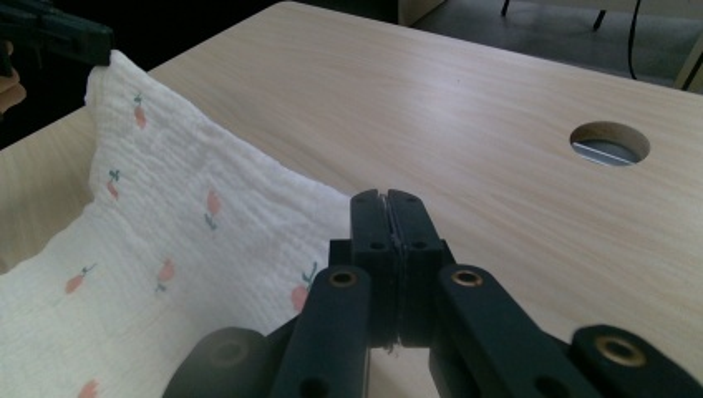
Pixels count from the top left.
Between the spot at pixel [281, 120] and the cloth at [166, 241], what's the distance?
16.9 centimeters.
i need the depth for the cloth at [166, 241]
25.4 centimeters.
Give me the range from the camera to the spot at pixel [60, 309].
26.0 centimeters.
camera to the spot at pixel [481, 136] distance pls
29.2 centimeters.
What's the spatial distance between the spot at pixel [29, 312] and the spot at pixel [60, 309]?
2.6 centimeters.
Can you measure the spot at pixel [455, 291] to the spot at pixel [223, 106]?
40.1 centimeters.
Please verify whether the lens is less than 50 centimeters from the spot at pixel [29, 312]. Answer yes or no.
Yes.
